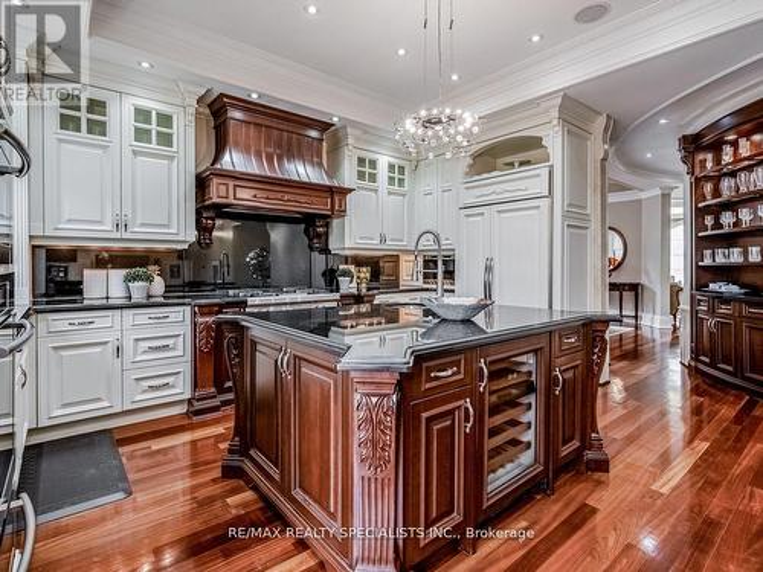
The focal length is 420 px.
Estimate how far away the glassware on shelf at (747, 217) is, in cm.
436.3
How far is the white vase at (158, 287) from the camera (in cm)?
350.4
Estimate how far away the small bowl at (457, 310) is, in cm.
209.1
